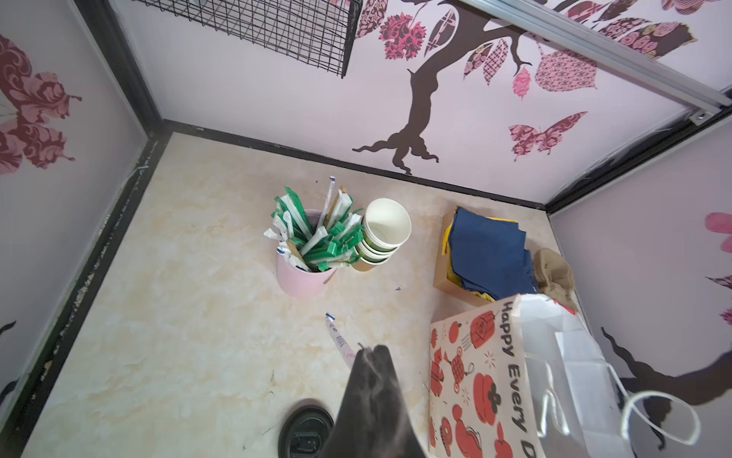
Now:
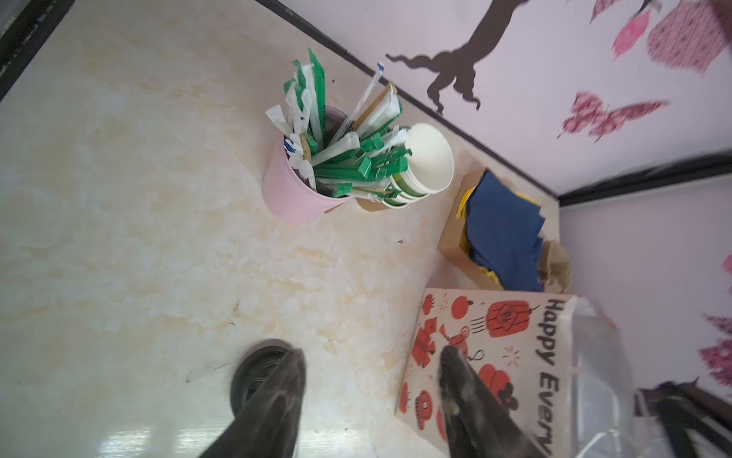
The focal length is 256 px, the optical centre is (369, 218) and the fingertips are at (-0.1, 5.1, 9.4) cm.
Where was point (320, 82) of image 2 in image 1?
[297, 201]
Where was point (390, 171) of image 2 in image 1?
[352, 244]
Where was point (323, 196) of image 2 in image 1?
[315, 273]
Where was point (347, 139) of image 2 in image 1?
[319, 232]
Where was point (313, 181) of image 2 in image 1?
[304, 265]
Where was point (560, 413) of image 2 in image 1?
[524, 394]
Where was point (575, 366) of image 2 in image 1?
[528, 352]
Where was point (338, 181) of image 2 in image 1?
[318, 261]
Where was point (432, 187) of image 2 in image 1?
[395, 242]
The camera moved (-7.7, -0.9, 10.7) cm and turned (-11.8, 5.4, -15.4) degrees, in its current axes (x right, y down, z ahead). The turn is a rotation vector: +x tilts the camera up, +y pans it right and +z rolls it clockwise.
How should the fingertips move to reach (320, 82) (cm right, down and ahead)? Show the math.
In image 1: (297, 201)
Lens distortion: small, but non-square pixels can throw off triangulation
Depth ≈ 25.4 cm
Right of the camera ≈ -4.9 cm
Down from the camera ≈ -12.6 cm
Offset = (right, down, depth) − fingertips = (-4.9, -12.6, 25.4) − (-0.1, 5.1, 9.4) = (-4.8, -17.7, 16.0) cm
Would closing now pinch that exact spot? no
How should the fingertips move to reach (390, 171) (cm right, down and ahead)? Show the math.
In image 1: (352, 244)
Lens distortion: small
With the camera's turn undone = (352, 244) rotated by (11.8, -5.4, 15.4) degrees = (328, 183)
Shift in x = 328 − 390 = -62 px
Pixels from centre = 328 − 369 = -41 px
Depth = (focal length × move right − pixels from centre × move ahead) / shift = (256 × (-7.7) − (-41) × 10.7) / (-62) = (-1971.2 − (-438.7)) / (-62) = -1532.5 / (-62) = 24.7 cm
Right of the camera ≈ 2.0 cm
Down from the camera ≈ -4.2 cm
Offset = (right, down, depth) − fingertips = (2.0, -4.2, 24.7) − (-0.1, 5.1, 9.4) = (2.1, -9.3, 15.3) cm
Would closing now pinch that exact spot? no
